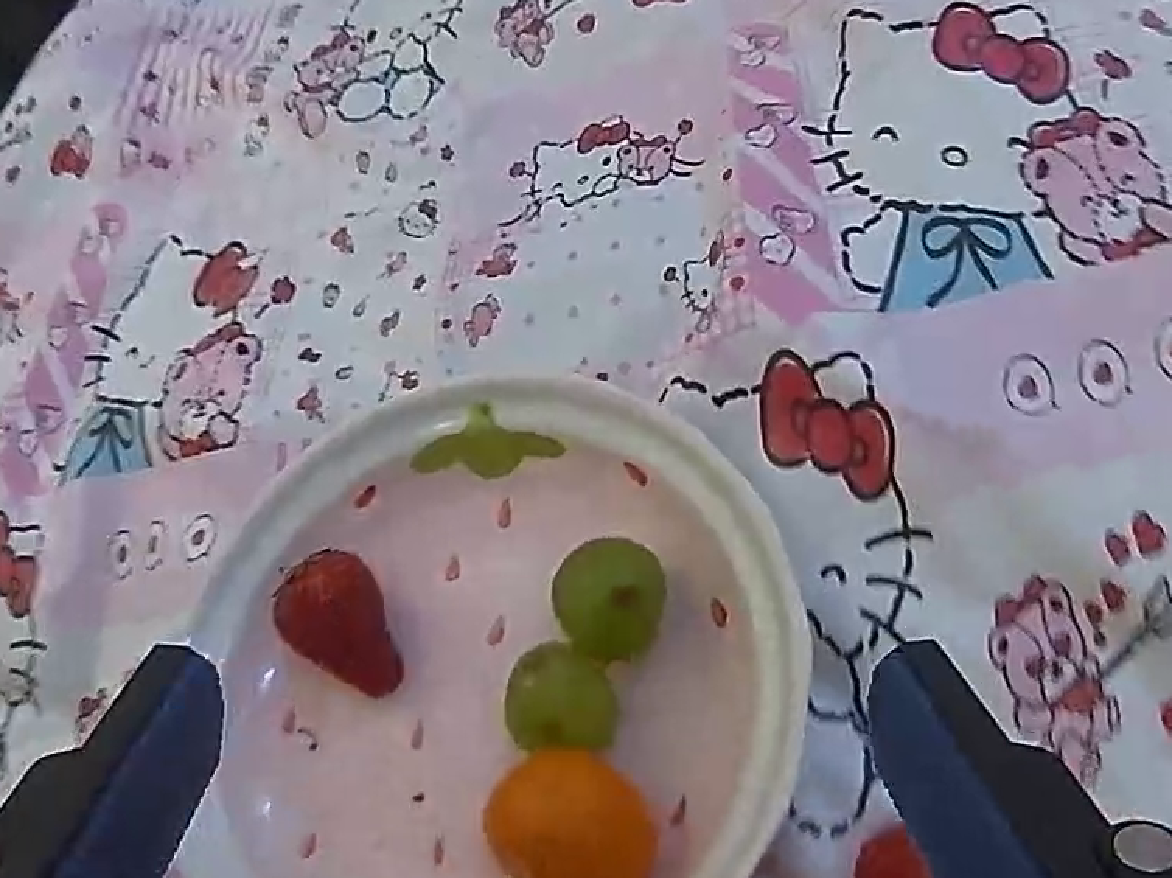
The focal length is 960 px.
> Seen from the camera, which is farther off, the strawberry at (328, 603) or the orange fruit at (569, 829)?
the strawberry
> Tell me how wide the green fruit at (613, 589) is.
0.030 m
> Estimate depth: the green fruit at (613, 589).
0.244 m
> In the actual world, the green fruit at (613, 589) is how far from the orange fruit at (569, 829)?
0.064 m
